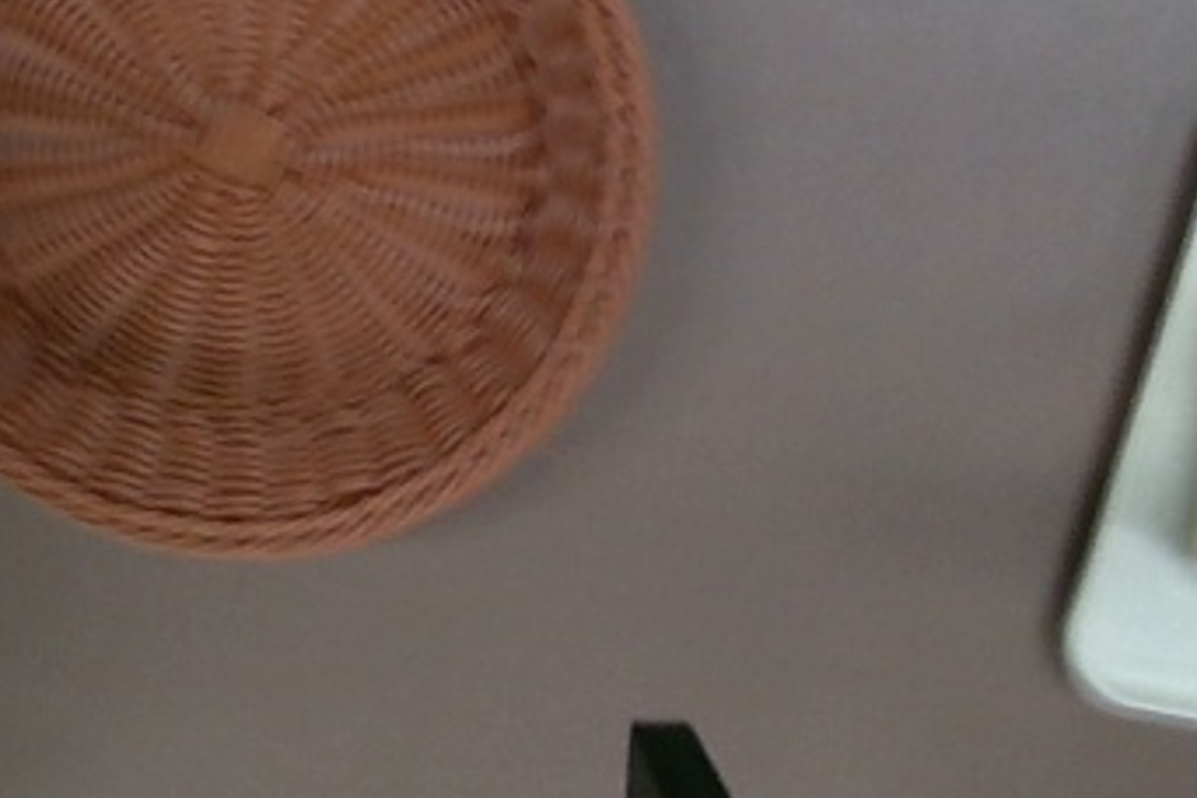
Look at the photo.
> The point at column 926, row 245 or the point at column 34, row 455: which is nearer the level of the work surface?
The point at column 926, row 245.
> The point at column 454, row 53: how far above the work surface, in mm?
About 15 millimeters.
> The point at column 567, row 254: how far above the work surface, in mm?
About 38 millimeters.
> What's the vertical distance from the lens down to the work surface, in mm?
About 518 millimeters.
